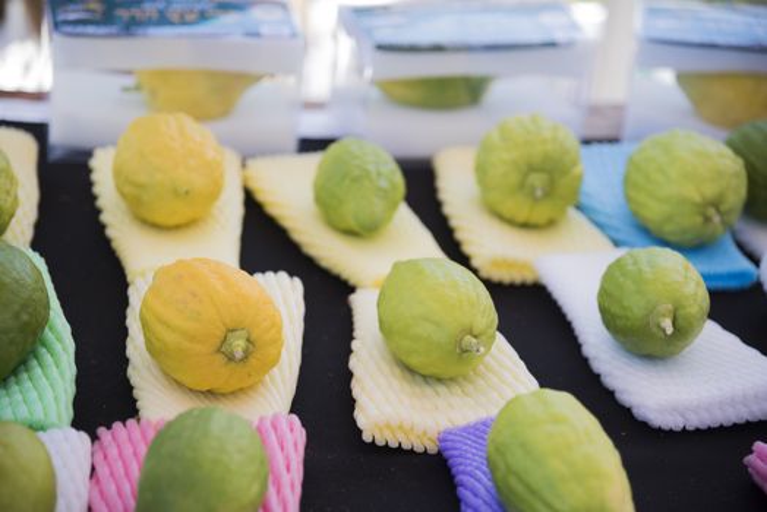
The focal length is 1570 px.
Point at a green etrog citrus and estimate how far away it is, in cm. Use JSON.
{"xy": [436, 316], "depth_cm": 84.9}
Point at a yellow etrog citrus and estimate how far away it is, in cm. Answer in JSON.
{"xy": [211, 325], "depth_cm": 81.7}
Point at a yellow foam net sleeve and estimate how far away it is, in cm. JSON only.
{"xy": [322, 239], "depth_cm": 99.6}
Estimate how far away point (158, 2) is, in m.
1.110
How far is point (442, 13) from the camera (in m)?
1.178
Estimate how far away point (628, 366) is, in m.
0.902
